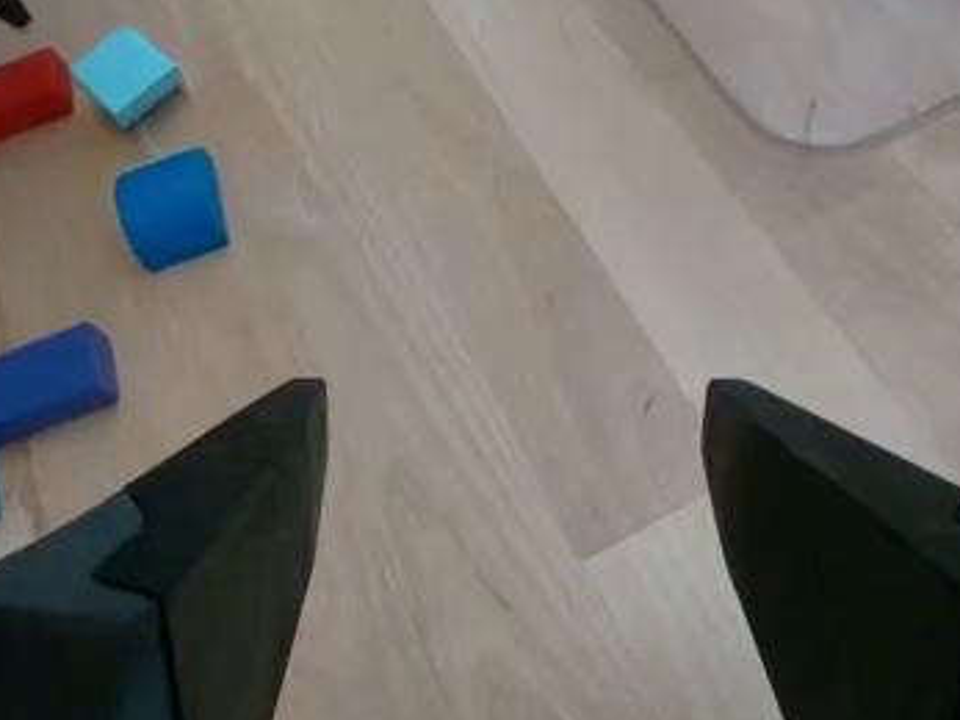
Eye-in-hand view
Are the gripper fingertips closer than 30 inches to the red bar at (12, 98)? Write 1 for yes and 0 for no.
1

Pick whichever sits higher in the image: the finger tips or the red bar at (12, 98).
In the image, the red bar at (12, 98) appears higher than the finger tips.

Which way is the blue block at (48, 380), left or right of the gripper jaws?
Going by the photo, left.

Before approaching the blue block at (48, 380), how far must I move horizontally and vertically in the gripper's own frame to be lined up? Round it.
Move the gripper 5 inches left and 3 inches down.

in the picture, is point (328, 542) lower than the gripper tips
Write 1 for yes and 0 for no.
1.

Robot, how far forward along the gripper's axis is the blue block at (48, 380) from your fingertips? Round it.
Roughly 6 inches.

